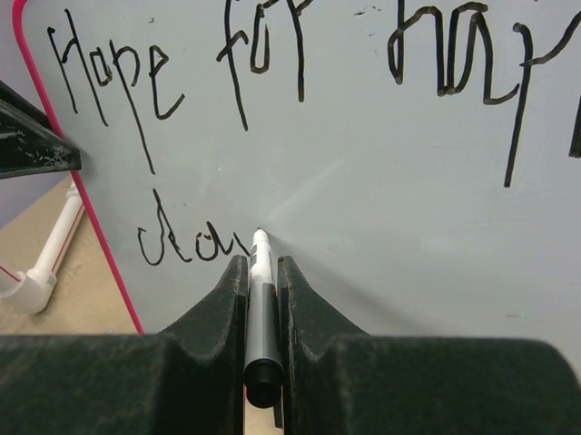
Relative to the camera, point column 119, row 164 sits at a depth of 0.238 metres.
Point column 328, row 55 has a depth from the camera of 0.170 metres.
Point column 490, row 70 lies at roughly 0.153 metres from the camera.
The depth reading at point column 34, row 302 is 0.414 metres.
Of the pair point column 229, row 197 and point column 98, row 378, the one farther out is point column 229, row 197.
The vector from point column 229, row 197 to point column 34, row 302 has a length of 0.330 metres.
